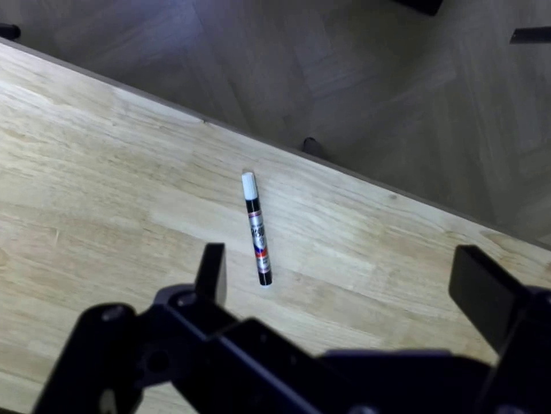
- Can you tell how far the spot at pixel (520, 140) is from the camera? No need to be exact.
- approx. 120 cm
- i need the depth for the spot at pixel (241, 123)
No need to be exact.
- approx. 117 cm
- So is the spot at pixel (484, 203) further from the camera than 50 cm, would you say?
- yes
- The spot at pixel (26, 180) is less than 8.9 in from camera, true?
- no
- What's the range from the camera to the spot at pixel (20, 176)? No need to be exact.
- approx. 48 cm
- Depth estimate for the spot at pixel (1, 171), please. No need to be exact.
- approx. 48 cm
